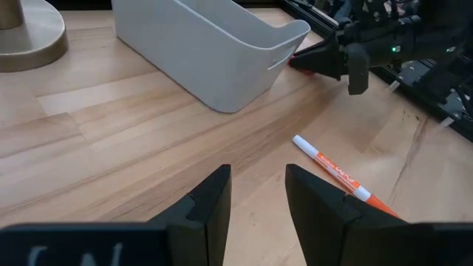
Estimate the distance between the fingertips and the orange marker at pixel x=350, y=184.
0.157 m
